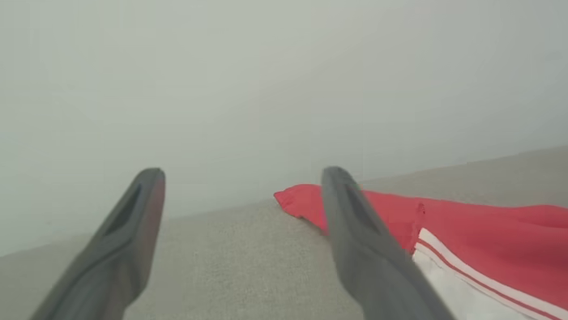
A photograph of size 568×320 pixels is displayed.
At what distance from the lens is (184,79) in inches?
23.31

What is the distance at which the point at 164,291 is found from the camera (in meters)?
0.35

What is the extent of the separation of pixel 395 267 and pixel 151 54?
0.57m

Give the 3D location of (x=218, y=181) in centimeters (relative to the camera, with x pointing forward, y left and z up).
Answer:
(66.8, 11.4, -3.5)

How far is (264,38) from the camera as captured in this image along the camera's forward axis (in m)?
0.59

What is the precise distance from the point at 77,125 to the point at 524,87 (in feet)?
2.43

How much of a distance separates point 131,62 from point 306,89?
27.0cm

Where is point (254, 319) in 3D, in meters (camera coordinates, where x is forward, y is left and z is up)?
(0.310, 0.024, -0.125)

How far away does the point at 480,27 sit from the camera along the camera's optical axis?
0.64m

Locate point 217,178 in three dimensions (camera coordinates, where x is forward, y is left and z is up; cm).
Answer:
(66.5, 11.4, -3.1)

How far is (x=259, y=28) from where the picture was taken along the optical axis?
22.88 inches

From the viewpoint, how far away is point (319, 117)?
65.2 cm

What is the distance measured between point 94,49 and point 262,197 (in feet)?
1.17

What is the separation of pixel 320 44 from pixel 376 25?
0.09 m

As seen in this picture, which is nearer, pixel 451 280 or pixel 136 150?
pixel 451 280

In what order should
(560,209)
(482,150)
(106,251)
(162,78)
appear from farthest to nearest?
(482,150) > (162,78) > (560,209) > (106,251)

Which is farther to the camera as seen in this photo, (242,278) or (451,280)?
(242,278)

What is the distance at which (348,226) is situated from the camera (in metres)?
0.08

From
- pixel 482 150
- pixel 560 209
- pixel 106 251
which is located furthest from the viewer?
pixel 482 150

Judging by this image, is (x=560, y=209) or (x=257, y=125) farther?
(x=257, y=125)

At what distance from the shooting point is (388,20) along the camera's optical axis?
0.61 m

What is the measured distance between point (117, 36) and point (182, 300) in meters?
0.40

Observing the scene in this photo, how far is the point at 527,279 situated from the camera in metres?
0.28
